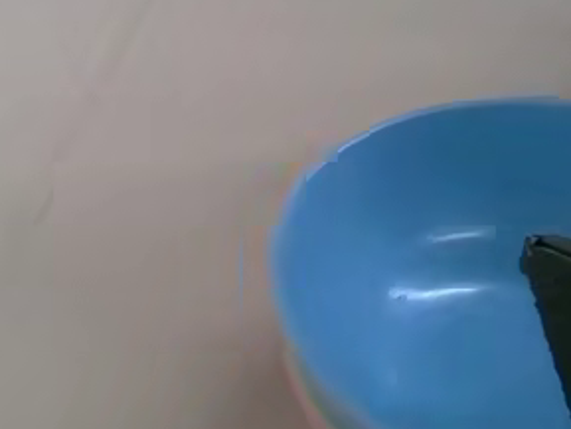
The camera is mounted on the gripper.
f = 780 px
Please report the distance between the lens and the spot at pixel (155,91). Use centimeters. Answer: I'd estimate 41.9 centimeters.
Please report the distance between the lens and the spot at pixel (566,368). Use centimeters. Answer: I'd estimate 9.7 centimeters.
Please report the distance between the lens and the spot at pixel (439,117). Use centimeters. Answer: I'd estimate 26.3 centimeters.
Please report the distance between the lens and the spot at pixel (143,76). Use centimeters. Answer: I'd estimate 43.3 centimeters.
Please report the distance between the lens and the spot at pixel (406,297). Use centimeters. Answer: I'd estimate 27.7 centimeters.
Please report the distance between the lens and the spot at pixel (36,250). Use centimeters. Answer: I'd estimate 34.2 centimeters.
In this picture, how far from the camera is the spot at pixel (139,2)? Use centimeters. Answer: 49.2 centimeters or so.
Distance, the spot at pixel (143,76) to the spot at pixel (155,91)? Use centimeters. Answer: About 1.9 centimeters.
